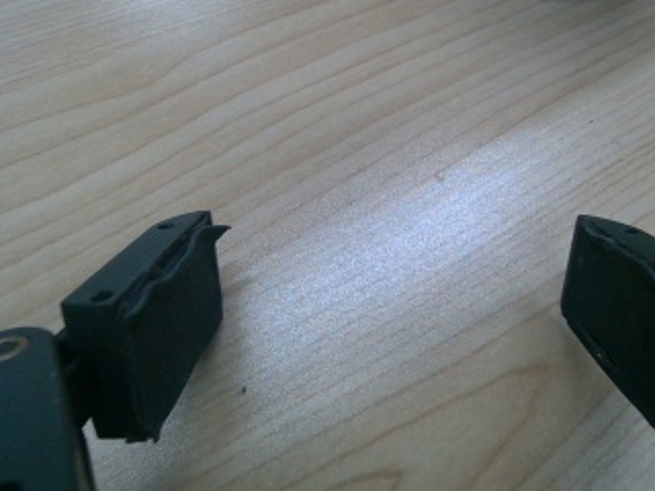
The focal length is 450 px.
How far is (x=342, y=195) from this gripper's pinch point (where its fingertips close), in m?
0.024

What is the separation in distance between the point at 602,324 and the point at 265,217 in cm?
8.1

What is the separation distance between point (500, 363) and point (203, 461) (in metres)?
0.068

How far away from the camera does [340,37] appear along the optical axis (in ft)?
0.476

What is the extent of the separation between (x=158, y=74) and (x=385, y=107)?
0.069m

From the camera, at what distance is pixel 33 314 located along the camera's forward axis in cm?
10.7

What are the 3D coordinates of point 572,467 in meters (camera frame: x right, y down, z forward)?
(0.052, 0.047, 0.090)

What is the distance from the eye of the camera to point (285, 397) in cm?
9.8

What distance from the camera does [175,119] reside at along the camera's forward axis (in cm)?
13.1

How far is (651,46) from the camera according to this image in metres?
0.144

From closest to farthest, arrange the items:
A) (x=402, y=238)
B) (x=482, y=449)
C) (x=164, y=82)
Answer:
(x=482, y=449)
(x=402, y=238)
(x=164, y=82)

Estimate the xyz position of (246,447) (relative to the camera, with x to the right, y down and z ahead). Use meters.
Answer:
(-0.017, 0.042, 0.094)

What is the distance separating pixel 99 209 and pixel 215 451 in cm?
6.7

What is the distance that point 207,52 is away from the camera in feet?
0.466

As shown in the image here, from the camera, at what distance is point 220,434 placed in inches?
3.76

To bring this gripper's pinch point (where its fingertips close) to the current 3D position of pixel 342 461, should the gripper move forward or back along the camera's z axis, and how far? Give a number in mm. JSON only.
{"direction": "back", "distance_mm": 18}

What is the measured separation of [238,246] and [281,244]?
1.1 cm

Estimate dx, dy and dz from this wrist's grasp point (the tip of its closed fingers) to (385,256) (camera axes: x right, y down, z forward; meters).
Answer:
(-0.004, 0.001, 0.002)

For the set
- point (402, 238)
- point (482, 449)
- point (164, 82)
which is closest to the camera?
point (482, 449)

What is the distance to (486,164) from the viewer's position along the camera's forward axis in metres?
0.124

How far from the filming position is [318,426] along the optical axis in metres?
0.095

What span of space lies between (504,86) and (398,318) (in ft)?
0.275

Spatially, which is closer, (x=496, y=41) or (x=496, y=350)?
(x=496, y=350)

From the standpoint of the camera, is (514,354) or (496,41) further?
(496,41)

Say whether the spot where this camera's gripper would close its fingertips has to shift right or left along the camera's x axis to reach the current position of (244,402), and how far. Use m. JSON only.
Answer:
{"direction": "left", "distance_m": 0.037}

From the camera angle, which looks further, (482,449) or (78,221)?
(78,221)

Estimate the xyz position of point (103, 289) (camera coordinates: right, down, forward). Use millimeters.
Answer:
(-32, 6, 68)
